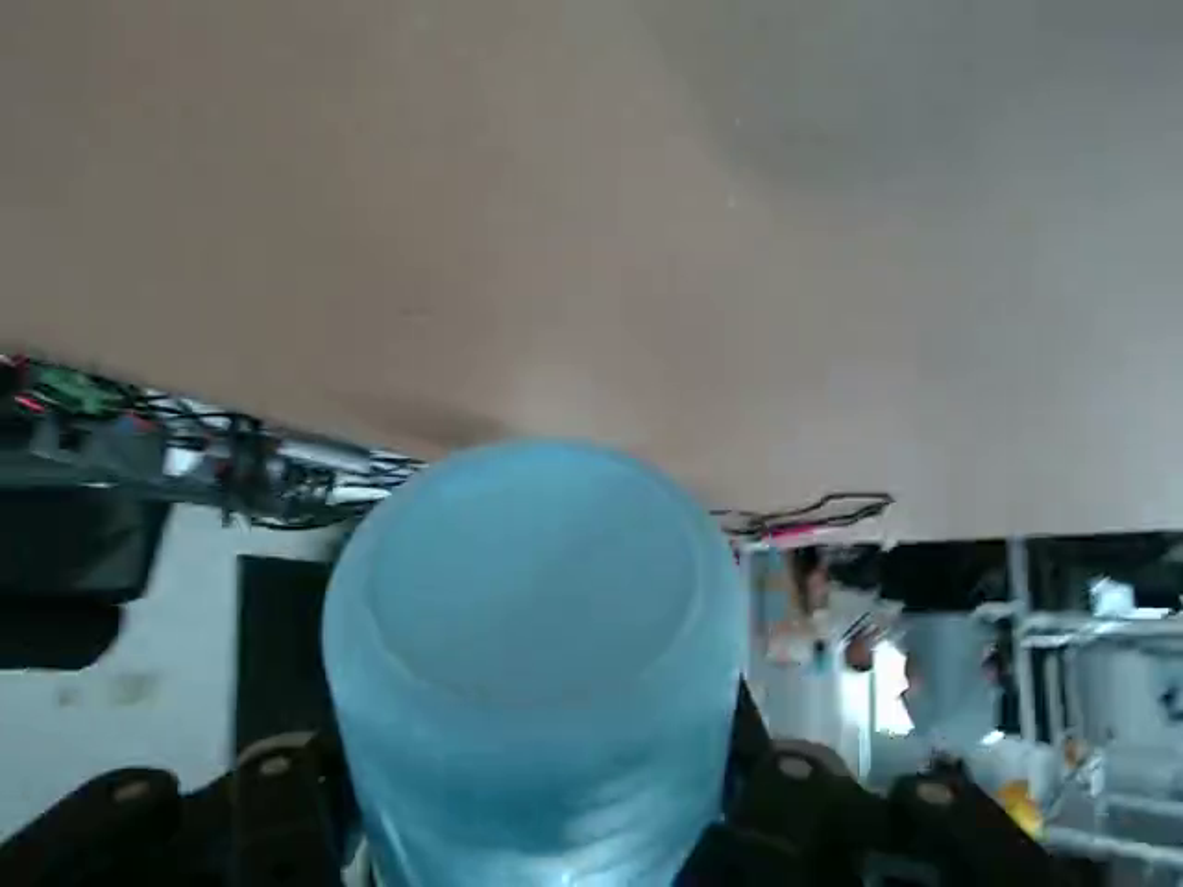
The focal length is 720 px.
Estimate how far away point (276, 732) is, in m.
1.00
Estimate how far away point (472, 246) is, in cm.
31.6
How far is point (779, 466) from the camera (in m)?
0.69
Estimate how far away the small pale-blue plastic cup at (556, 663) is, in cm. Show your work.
True size ≈ 5.6 cm
Edges: (324, 663), (743, 663)
Size in pixels = 743 - 324 = 419 px
Depth = focal length × true size / size in pixels = 720 × 5.6 / 419 = 9.6 cm
